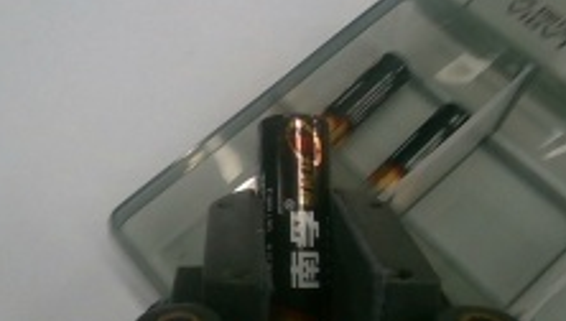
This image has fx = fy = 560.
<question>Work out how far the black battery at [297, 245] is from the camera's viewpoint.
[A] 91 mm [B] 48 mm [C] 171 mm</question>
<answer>[A]</answer>
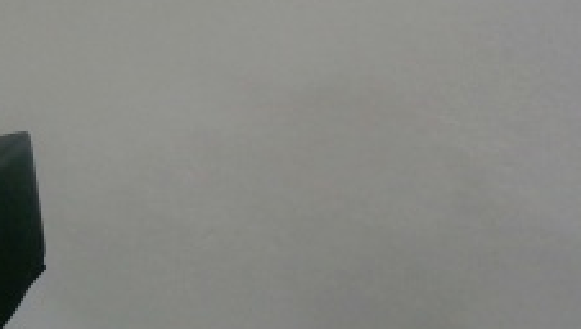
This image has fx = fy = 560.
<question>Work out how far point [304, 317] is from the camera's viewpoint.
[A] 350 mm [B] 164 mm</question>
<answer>[B]</answer>
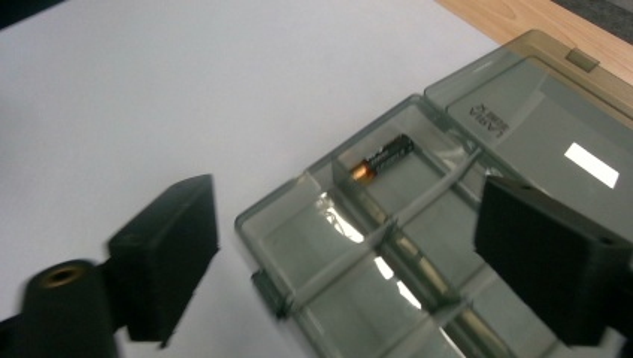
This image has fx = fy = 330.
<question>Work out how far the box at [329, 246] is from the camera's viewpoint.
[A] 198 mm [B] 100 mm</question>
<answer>[A]</answer>
